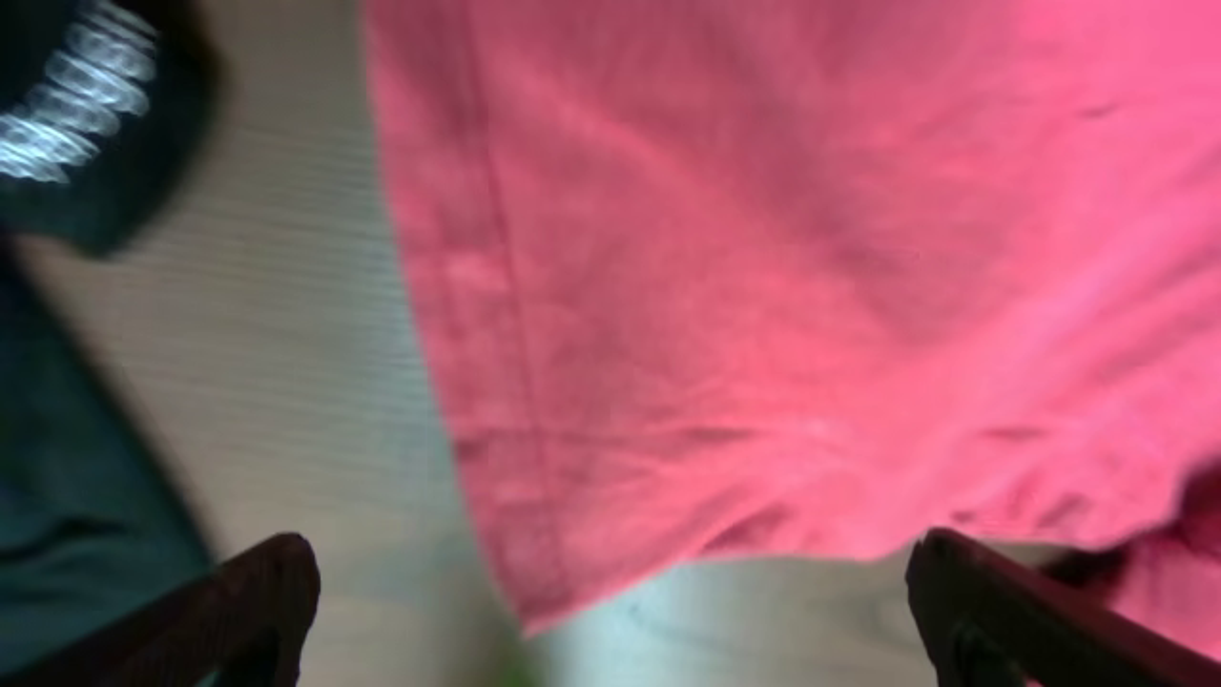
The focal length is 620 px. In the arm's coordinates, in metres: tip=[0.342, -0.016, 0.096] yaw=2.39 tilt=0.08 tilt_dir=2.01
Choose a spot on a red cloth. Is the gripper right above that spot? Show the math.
Red cloth: at (811, 235)
Spot straight below the gripper: (588, 297)
Gap right in the picture: about 0.065 m
Gap up in the picture: about 0.018 m
Picture right, in the arm's axes = (cos(yaw), sin(yaw)) = (cos(2.39), sin(2.39)) = (-0.731, 0.683)
Picture up, in the arm's axes = (-sin(yaw), cos(yaw)) = (-0.683, -0.731)
Move = gap right * picture right + gap up * picture up = 0.065 * (-0.731, 0.683) + 0.018 * (-0.683, -0.731) = (-0.060, 0.031) m
New position = tip + move = (0.342, -0.016) + (-0.060, 0.031) = (0.282, 0.015) m
Length of the move = sqrt((-0.060)^2 + 0.031^2) = 0.068 m
Lined up (within 0.02 m)? 0.068 >= 0.02, so no
